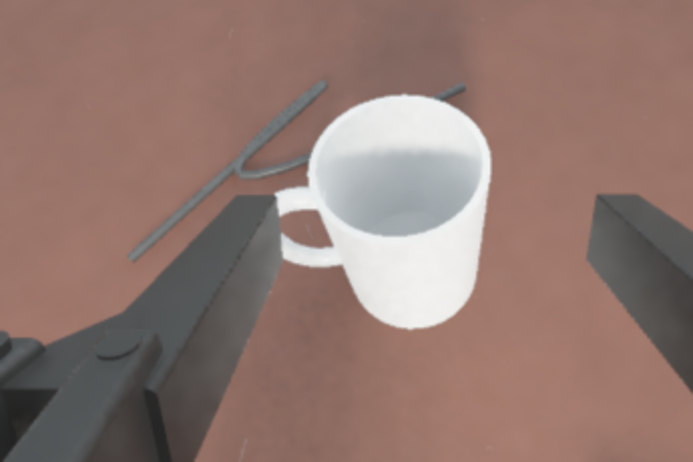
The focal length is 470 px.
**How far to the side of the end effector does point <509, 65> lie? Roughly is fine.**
Right: 8 centimeters

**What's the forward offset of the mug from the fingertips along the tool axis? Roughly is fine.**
17 centimeters

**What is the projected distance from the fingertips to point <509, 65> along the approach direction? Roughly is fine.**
29 centimeters

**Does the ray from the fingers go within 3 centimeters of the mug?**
No

